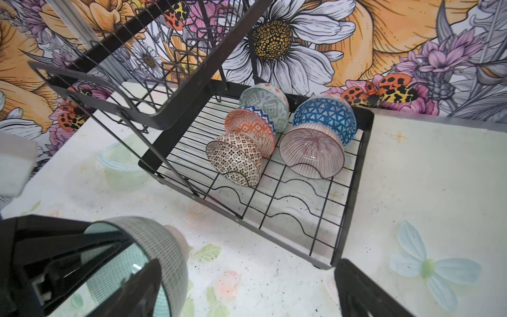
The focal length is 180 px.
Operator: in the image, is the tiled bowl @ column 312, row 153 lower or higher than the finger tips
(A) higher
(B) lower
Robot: (A)
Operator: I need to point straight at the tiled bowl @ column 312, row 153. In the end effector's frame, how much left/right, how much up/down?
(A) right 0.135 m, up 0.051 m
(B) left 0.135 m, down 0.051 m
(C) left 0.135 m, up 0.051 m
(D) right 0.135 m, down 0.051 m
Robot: (D)
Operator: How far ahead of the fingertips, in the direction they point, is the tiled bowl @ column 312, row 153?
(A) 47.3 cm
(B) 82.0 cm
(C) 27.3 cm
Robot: (C)
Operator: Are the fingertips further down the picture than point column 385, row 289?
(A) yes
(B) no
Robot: (B)
